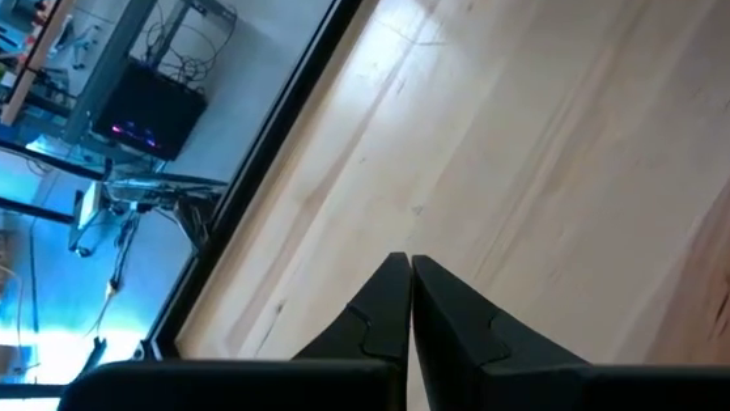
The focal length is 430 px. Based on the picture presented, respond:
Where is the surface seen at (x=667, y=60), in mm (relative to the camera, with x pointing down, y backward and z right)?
(-72, -209, 151)

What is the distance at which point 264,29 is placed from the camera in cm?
245.0

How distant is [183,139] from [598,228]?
109.67 inches

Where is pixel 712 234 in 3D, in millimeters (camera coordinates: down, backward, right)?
(12, -177, 147)

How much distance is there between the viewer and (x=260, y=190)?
407 millimetres

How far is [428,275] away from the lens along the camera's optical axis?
0.294 feet

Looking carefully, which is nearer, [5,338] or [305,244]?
[305,244]

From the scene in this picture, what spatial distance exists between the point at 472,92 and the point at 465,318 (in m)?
0.238

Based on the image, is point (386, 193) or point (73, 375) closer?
point (386, 193)

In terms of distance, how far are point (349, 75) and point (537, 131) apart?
0.612 ft

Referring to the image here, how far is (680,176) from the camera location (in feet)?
0.625

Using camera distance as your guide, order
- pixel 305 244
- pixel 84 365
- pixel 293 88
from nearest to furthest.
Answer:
pixel 305 244
pixel 293 88
pixel 84 365

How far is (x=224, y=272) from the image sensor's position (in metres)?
0.404

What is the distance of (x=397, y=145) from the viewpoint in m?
0.311

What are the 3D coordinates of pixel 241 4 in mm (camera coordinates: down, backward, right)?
(-1330, -2788, -820)

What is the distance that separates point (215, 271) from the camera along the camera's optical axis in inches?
16.32

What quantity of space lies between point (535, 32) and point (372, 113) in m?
0.131

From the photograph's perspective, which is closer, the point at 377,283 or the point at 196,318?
the point at 377,283

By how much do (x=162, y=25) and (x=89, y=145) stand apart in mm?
960

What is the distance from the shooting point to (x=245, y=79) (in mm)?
2414

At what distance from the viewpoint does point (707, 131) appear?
0.620ft

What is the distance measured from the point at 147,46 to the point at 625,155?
3283 mm

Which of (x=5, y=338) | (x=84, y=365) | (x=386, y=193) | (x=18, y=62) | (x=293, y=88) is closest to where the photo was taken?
(x=386, y=193)
